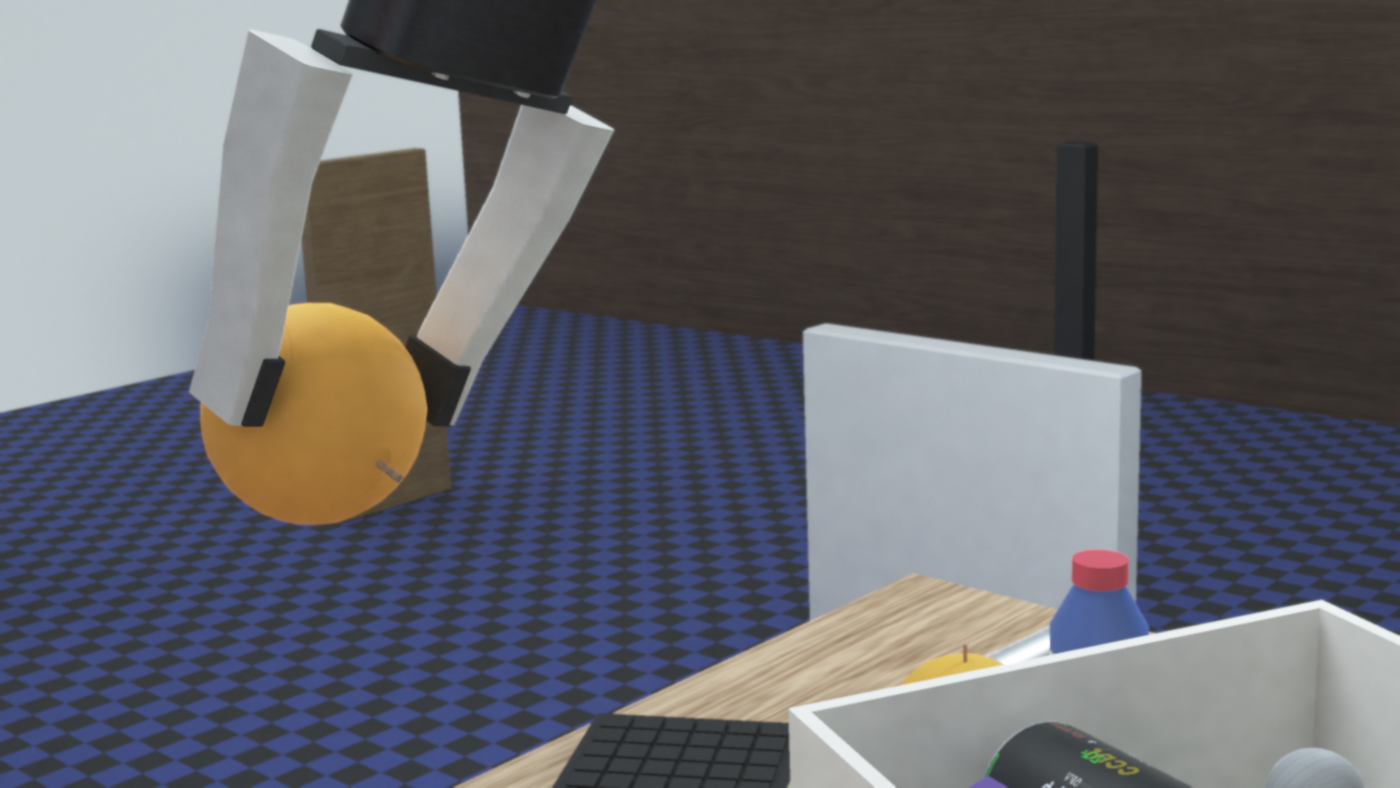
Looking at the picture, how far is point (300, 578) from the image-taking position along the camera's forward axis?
3.469 meters

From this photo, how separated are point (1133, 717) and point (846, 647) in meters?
0.334

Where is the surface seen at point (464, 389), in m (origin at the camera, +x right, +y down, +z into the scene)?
(-0.076, -0.001, 0.569)

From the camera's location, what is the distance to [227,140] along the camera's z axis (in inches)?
18.82

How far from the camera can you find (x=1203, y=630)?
0.868m

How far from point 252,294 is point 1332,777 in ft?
1.677

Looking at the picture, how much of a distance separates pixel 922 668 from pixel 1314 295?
3.644m

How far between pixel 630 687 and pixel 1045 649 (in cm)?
184.4

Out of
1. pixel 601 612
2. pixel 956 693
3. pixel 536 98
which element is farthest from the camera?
pixel 601 612

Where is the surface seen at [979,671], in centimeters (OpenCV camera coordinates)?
(13.2, 13.1, 83.0)

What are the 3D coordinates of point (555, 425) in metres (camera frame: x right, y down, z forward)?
(-0.374, 0.081, 4.538)

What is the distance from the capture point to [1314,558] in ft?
11.025

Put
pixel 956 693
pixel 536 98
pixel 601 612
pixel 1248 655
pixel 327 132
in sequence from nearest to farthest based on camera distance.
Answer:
1. pixel 327 132
2. pixel 536 98
3. pixel 956 693
4. pixel 1248 655
5. pixel 601 612

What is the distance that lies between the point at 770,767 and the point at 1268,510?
9.565 feet

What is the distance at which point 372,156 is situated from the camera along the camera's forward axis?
12.223 ft

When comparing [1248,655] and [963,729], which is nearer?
[963,729]

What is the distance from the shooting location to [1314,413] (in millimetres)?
4367

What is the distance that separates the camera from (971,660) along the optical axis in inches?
37.45

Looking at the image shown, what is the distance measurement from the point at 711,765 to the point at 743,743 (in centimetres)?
2.8

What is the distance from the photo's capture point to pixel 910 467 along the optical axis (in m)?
2.116

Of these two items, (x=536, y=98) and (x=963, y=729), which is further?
(x=963, y=729)

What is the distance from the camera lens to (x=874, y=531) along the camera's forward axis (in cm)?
217.5

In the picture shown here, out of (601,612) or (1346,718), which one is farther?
(601,612)
